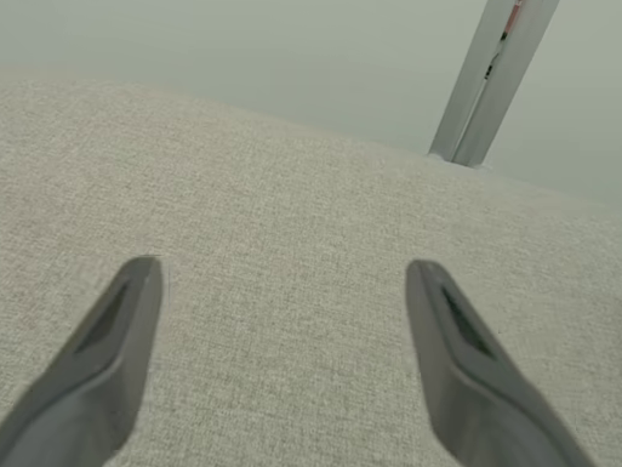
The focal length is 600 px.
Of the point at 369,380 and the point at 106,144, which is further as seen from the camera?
the point at 106,144

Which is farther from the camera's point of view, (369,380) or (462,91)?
(462,91)

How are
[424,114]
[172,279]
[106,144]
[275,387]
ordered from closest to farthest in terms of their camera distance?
[275,387]
[172,279]
[106,144]
[424,114]

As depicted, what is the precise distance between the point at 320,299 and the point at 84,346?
7.83 inches

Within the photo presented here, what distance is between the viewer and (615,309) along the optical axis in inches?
12.83

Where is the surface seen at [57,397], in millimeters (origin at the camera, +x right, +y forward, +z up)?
(-32, 72, -21)

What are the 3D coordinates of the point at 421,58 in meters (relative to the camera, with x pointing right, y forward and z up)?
(0.133, 0.732, 0.211)

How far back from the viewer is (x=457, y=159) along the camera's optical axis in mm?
804

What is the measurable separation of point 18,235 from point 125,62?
542 mm

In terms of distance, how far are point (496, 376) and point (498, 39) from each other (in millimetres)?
711

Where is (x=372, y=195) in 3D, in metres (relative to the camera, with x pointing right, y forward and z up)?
(0.038, 0.373, 0.023)

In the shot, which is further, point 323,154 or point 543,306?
point 323,154

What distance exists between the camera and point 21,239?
26.5 centimetres

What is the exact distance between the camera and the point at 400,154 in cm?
45.4

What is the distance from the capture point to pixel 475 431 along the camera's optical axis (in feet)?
0.254

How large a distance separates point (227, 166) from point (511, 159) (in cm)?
53.9

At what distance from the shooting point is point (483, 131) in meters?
0.781

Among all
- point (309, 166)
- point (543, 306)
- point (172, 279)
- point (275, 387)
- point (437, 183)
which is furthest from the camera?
point (437, 183)

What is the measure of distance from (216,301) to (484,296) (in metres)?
0.138

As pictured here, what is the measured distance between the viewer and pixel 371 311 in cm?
27.7

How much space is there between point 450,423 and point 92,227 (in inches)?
9.38

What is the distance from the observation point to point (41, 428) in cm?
6.8

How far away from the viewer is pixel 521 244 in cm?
36.2
